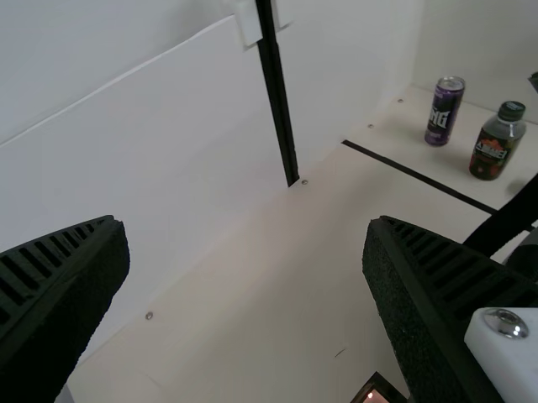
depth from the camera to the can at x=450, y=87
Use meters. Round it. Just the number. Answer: 0.68
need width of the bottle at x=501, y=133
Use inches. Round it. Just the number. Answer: 3
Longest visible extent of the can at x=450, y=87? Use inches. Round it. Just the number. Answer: 6
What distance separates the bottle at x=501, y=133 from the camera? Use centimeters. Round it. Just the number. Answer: 61
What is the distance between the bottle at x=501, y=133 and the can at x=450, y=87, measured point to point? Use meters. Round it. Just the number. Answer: 0.14
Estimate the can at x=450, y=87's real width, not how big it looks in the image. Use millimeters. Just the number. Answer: 54
